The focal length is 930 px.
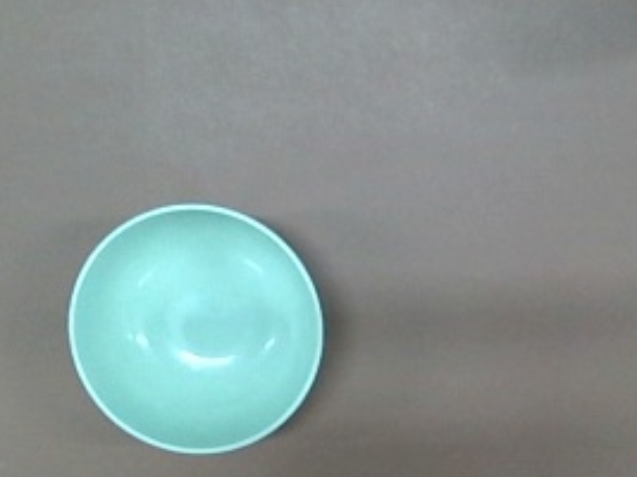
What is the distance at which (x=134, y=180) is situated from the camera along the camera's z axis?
21.28 inches

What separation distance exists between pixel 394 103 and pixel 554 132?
3.59 inches

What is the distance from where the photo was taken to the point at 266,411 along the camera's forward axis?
506 mm

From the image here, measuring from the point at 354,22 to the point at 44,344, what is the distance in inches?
10.22

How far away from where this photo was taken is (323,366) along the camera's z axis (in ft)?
1.784

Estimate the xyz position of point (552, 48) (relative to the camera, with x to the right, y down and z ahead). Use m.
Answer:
(0.130, -0.104, 0.516)

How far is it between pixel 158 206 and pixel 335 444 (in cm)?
17.4

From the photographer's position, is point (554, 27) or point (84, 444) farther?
point (84, 444)

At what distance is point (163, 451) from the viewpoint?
0.555 m

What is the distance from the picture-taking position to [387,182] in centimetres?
53.0

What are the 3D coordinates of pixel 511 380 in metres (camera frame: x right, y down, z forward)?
(0.114, 0.084, 0.535)

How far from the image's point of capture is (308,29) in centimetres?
52.5

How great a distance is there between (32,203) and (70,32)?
9.9 centimetres

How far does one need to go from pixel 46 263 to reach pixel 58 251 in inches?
0.40

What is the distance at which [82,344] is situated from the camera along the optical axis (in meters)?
0.500

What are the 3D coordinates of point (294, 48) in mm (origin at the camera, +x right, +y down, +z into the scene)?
(-13, -104, 526)

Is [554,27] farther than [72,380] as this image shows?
No

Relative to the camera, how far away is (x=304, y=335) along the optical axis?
51.5 centimetres

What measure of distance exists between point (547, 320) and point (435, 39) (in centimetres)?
17.2

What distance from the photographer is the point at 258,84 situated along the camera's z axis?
530 millimetres
